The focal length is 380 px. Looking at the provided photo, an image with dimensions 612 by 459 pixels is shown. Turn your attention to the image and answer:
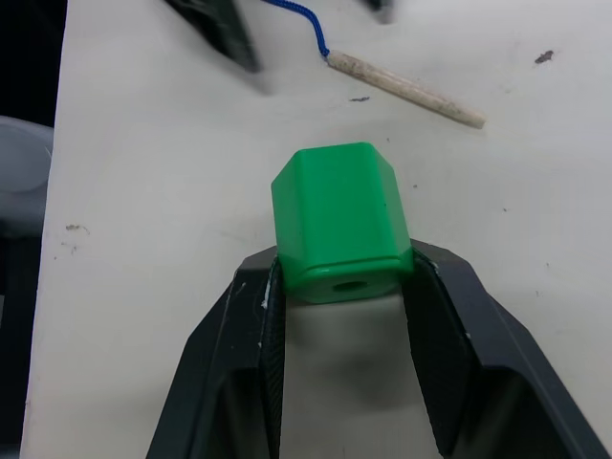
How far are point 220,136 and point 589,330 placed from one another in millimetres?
116

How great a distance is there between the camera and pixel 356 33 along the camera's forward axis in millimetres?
132

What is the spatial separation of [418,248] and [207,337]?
4.9cm

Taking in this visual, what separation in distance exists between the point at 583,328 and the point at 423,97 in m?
0.08

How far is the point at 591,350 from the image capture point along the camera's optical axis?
0.292ft

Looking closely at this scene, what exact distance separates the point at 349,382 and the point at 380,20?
0.12 meters

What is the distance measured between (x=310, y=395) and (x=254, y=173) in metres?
0.07

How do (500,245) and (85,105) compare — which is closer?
(500,245)

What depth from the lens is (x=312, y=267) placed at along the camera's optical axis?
0.08 metres

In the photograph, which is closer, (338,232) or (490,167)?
(338,232)

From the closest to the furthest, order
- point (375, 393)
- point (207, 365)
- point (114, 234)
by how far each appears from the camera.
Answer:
point (207, 365) → point (375, 393) → point (114, 234)

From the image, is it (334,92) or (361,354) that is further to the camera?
(334,92)

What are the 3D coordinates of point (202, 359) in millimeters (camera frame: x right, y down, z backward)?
(-17, 22, -62)

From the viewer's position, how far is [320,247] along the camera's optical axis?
77 millimetres

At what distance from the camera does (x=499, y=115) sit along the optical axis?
0.12m

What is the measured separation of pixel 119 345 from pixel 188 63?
97 millimetres

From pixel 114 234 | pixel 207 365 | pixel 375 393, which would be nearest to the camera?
pixel 207 365

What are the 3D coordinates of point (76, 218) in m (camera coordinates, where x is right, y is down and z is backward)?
(-0.072, -0.003, -0.116)

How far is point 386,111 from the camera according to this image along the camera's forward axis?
120mm

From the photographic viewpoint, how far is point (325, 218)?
3.12 inches

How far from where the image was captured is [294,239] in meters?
0.08

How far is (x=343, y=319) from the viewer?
0.313 feet

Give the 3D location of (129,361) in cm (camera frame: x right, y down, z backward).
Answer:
(-4.7, 3.6, -9.9)
